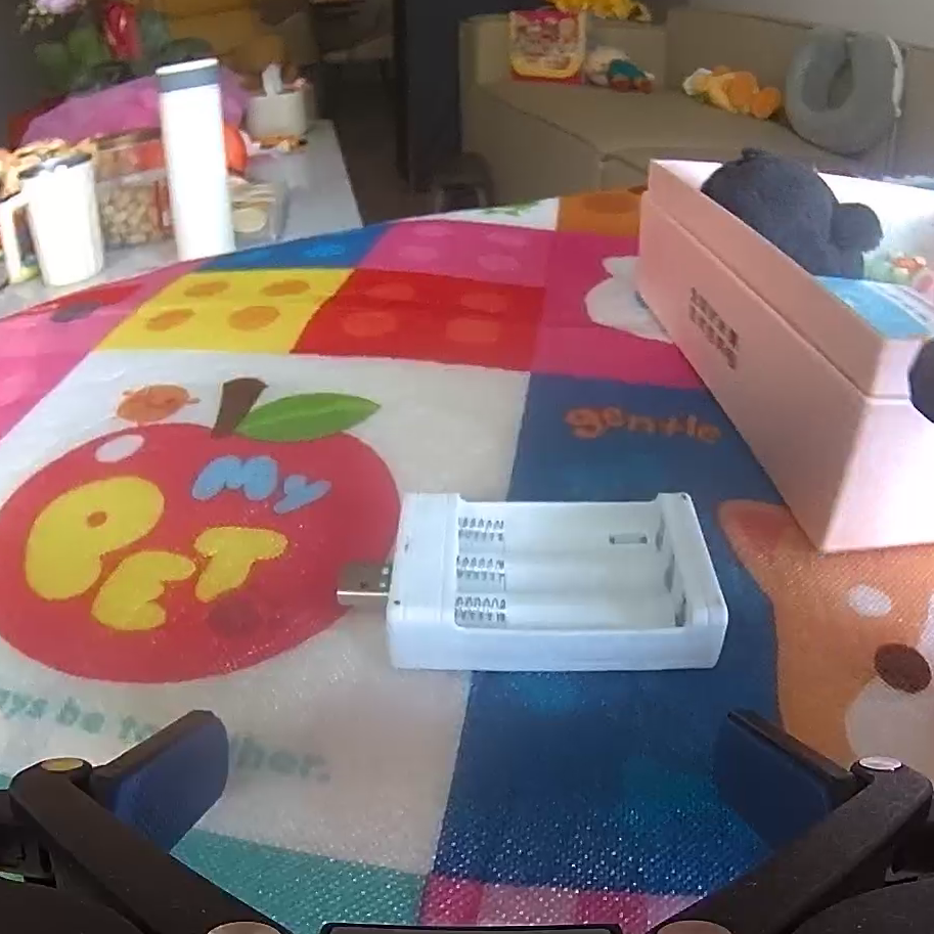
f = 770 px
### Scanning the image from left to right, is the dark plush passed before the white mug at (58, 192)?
no

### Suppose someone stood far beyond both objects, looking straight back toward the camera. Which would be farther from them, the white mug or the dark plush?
the dark plush

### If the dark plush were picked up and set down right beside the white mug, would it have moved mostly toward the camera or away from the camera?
away from the camera

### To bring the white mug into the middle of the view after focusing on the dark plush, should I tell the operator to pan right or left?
left

